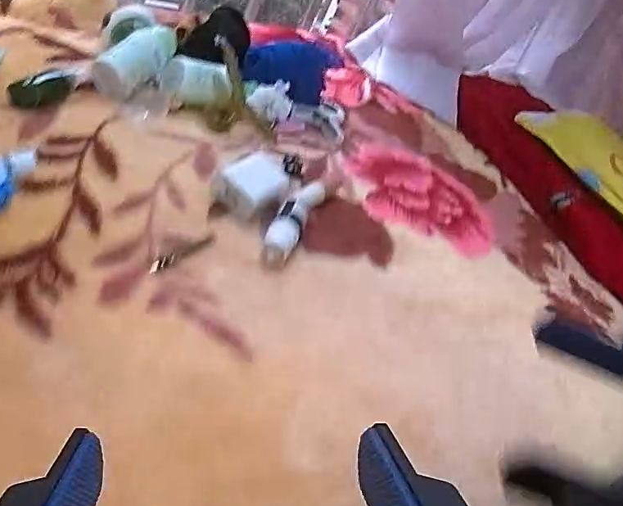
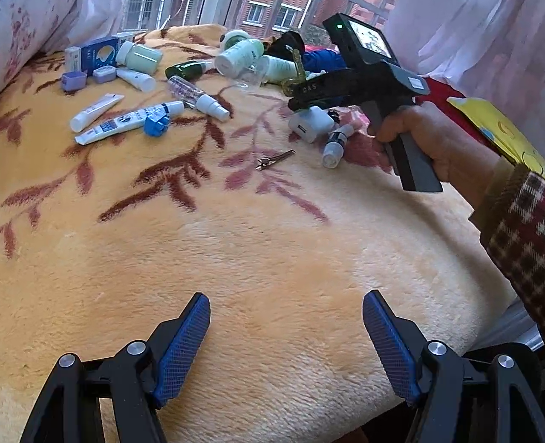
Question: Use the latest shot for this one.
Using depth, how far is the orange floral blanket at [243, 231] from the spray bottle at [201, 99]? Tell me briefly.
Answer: roughly 7.0 inches

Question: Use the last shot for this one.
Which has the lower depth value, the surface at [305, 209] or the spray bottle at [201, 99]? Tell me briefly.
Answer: the surface at [305, 209]

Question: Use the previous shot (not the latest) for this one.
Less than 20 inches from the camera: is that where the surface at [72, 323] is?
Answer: Yes.

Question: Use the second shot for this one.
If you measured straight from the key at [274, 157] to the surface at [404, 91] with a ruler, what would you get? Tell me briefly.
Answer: Roughly 5.7 inches.

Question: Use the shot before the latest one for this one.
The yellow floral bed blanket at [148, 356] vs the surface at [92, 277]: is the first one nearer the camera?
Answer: Yes.

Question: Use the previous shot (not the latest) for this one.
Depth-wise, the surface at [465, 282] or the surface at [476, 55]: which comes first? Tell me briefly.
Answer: Closer: the surface at [465, 282]

